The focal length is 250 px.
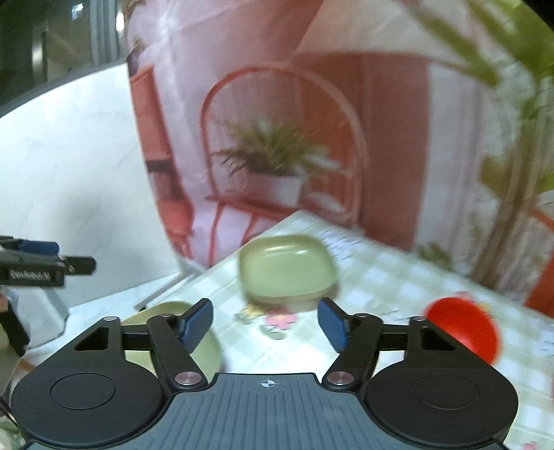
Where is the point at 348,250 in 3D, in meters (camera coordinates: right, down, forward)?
(0.152, 0.011, 0.453)

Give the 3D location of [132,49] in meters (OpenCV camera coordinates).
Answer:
(-0.415, -0.610, 0.566)

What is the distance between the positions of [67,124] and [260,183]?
2.735 feet

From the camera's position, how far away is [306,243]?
1.430ft

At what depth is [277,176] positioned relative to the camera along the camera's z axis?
573 mm

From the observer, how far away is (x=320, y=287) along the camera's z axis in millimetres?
364

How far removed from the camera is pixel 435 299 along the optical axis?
0.330m

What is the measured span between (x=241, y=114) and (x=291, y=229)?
0.890 ft

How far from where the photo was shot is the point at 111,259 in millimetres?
1058

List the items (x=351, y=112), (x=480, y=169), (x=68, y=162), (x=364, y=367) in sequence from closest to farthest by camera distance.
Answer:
(x=364, y=367)
(x=480, y=169)
(x=351, y=112)
(x=68, y=162)

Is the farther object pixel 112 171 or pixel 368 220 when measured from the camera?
pixel 112 171

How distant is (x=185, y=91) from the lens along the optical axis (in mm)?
551

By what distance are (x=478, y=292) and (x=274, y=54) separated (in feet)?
1.812

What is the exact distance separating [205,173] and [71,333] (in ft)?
3.351

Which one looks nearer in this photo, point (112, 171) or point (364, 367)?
point (364, 367)

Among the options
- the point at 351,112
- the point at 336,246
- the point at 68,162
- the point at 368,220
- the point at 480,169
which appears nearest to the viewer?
the point at 480,169

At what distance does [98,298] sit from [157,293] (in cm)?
39.4

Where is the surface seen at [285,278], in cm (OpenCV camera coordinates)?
(3.3, 5.3, 39.9)

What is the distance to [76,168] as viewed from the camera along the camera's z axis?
2.695 feet

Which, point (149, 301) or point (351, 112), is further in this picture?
point (149, 301)

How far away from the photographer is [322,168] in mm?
493

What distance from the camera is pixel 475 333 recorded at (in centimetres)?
23.9

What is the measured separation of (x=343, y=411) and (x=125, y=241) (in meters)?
1.187
